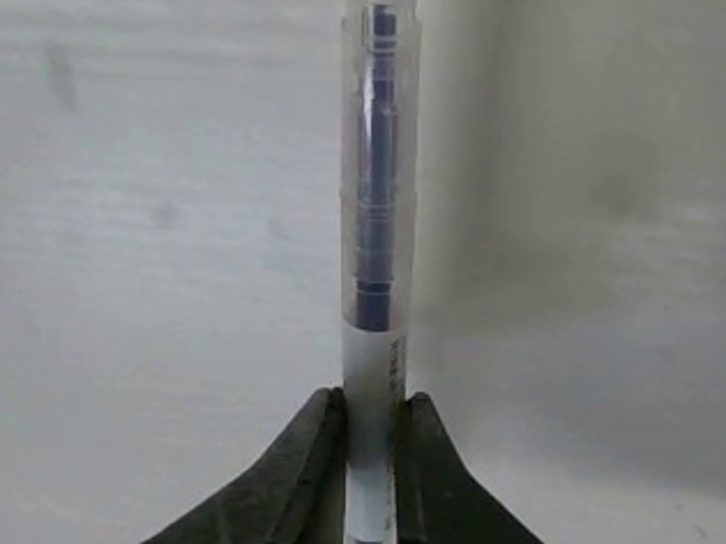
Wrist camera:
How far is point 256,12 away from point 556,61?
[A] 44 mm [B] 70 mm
A
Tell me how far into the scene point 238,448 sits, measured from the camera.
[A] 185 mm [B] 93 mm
A
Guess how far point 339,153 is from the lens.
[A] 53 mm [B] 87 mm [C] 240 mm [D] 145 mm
D
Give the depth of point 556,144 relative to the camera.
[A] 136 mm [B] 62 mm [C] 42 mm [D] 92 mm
A
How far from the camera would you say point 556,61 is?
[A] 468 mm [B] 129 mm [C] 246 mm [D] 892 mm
B
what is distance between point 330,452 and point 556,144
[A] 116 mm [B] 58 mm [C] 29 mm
B
